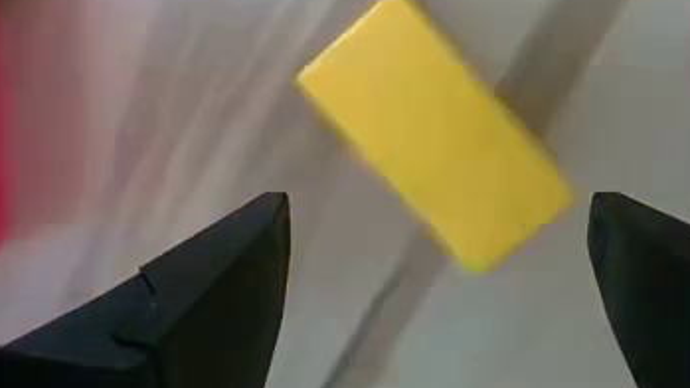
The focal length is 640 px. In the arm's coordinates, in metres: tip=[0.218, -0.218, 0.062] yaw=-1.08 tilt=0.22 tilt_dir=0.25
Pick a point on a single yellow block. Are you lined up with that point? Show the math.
Single yellow block: pixel (431, 131)
Spot straight below the gripper: (415, 184)
Offset right in the picture ~ 0.004 m
Offset up in the picture ~ 0.012 m
Picture right, in the arm's axes = (cos(yaw), sin(yaw)) = (cos(-1.08), sin(-1.08)) = (0.471, -0.882)
Picture up, in the arm's axes = (-sin(yaw), cos(yaw)) = (0.882, 0.471)
Move = offset right * picture right + offset up * picture up = 0.004 * (0.471, -0.882) + 0.012 * (0.882, 0.471) = (0.012, 0.002) m
New position = tip + move = (0.218, -0.218) + (0.012, 0.002) = (0.230, -0.216) m
Length of the move = sqrt(0.012**2 + 0.002**2) = 0.012 m
Lined up (within 0.02 m)? 0.012 < 0.02, so yes
